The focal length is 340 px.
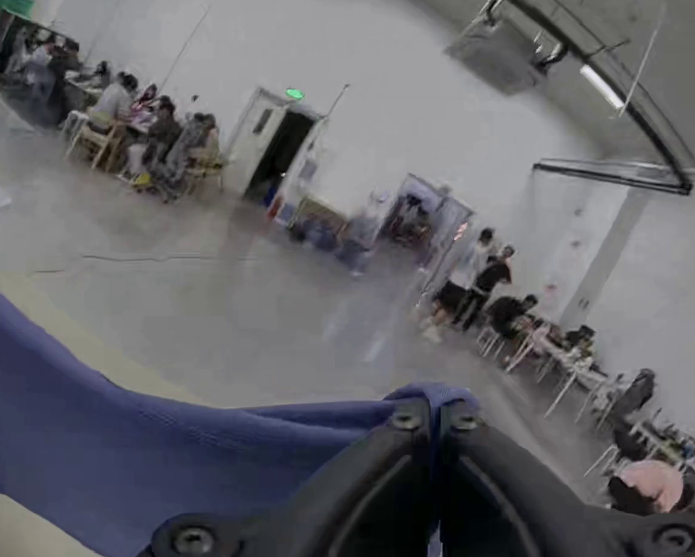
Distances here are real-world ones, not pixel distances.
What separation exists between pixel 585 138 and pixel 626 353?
5295 millimetres

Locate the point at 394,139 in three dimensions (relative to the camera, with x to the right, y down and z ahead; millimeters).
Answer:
(869, -2764, 6445)

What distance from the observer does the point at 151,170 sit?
393.3 centimetres

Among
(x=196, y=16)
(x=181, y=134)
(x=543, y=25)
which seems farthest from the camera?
(x=196, y=16)

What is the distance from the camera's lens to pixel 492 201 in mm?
6895

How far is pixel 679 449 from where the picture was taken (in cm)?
196.5

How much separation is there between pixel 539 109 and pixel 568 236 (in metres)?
3.201

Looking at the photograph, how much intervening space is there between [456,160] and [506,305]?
339.9cm

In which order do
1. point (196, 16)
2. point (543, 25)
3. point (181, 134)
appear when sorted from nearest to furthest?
point (543, 25), point (181, 134), point (196, 16)

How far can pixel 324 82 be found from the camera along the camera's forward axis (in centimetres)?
603.2

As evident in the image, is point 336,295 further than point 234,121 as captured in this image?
No

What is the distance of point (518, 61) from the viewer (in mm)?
2682

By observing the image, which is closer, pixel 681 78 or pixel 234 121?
pixel 681 78

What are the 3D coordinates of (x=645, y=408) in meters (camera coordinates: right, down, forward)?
(5.037, 2.488, 4.173)

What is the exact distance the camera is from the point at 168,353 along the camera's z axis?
2003 millimetres

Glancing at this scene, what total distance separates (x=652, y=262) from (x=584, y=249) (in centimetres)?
163.7

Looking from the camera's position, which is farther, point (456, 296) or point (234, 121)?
point (234, 121)

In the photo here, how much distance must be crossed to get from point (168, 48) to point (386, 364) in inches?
287.71

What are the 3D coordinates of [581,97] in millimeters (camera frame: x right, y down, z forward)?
(4696, -3804, 5268)

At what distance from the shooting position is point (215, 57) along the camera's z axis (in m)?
5.748

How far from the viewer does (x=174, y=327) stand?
2276mm

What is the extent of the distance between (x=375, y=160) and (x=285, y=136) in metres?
1.947

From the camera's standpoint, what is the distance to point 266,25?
18.364ft
